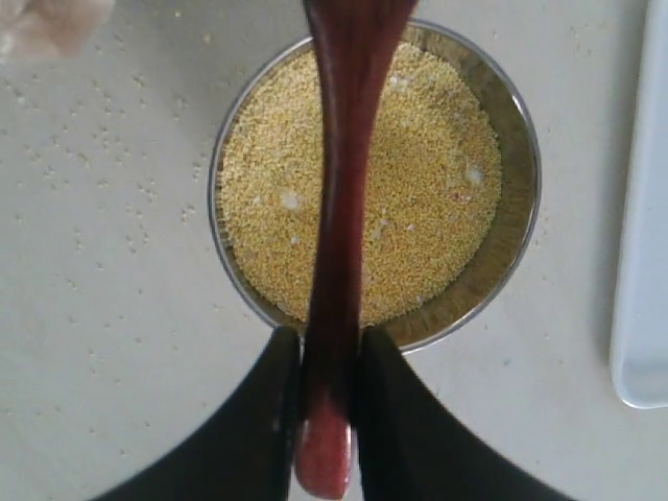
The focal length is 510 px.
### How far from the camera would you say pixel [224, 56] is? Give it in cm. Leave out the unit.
25

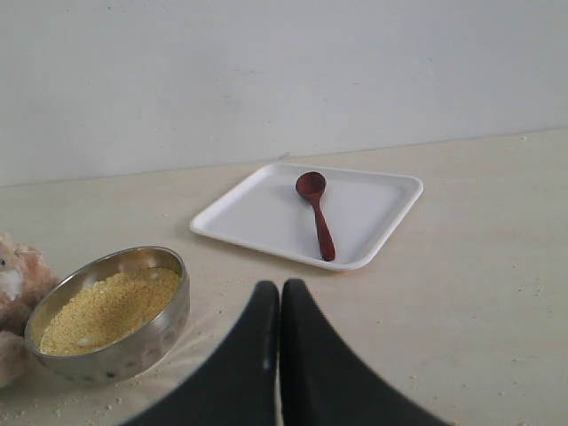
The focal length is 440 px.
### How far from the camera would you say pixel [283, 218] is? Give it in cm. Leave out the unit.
56

